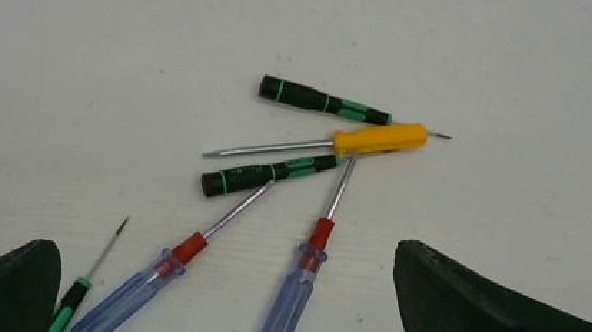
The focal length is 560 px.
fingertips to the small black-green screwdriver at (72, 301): 22.9 centimetres.
